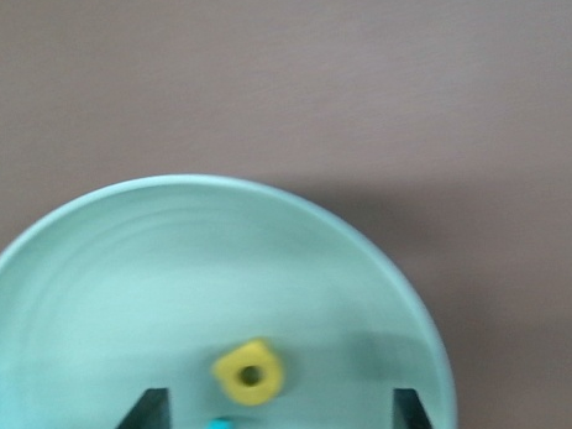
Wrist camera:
Depth of the spot at <103, 94> from the viewer? (in centimeters) Return JSON.
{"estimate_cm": 19.7}

How far away from the viewer does the spot at <531, 255> sit? (in centimeters) Return JSON.
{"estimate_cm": 19.1}

does the spot at <85, 315> exceed 40 cm in distance from the camera
Return JSON.
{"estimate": false}

The spot at <211, 261> is how far from the camera? (in centimeters) Return JSON.
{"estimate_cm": 19.7}

i need the depth for the spot at <137, 247>
(in centimeters) Return JSON.
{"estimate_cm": 19.6}

depth from camera for the spot at <377, 383>
(in centimeters) Return JSON.
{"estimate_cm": 19.3}

